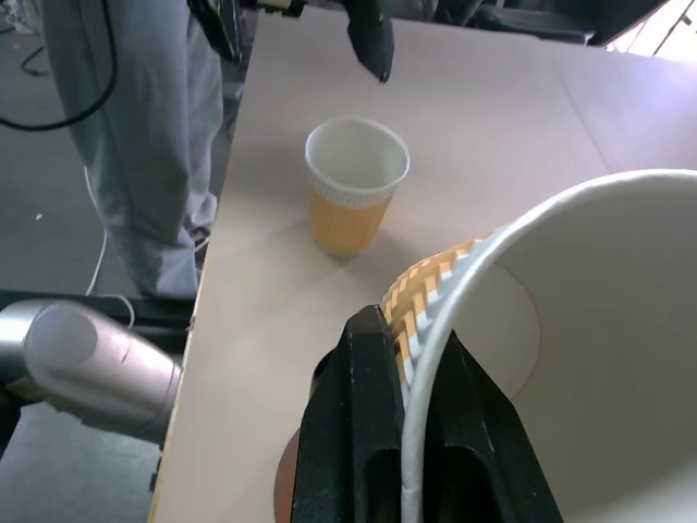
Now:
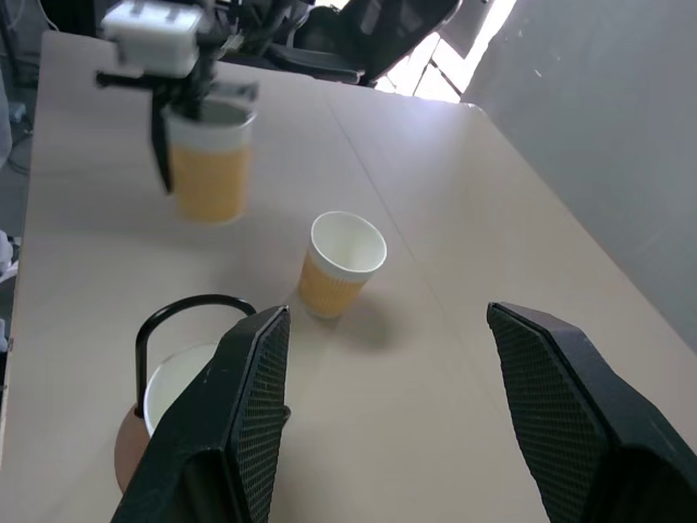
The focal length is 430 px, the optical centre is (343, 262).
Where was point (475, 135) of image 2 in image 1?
out of view
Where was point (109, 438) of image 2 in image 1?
[272, 446]
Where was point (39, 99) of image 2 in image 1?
[249, 67]
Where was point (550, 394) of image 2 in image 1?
on the gripper
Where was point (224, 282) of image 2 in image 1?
hidden
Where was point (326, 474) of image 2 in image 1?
out of view
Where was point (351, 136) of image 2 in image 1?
[584, 108]
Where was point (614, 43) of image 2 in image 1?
out of view
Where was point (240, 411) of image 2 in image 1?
on the gripper
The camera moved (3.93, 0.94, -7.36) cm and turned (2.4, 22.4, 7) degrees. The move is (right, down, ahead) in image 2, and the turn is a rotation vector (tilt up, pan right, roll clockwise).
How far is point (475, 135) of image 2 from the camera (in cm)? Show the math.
In image 1: out of view, so can't triangulate
Estimated depth ≈ 87.1 cm
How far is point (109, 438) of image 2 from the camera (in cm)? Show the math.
In image 1: (272, 446)
Lens distortion: small
Corrected for the turn = (272, 446) rotated by (-2.4, -22.4, -7) degrees = (104, 517)
Parallax in y = 517 - 438 = 79 px
Pixels from centre = 517 - 262 = 255 px
Depth = (focal length · move down - pixels from centre · move ahead) / parallax = (430 · 0.94 - 255 · (-7.36)) / 79 = (404.2 - (-1876.8)) / 79 = 2281 / 79 = 28.9 cm
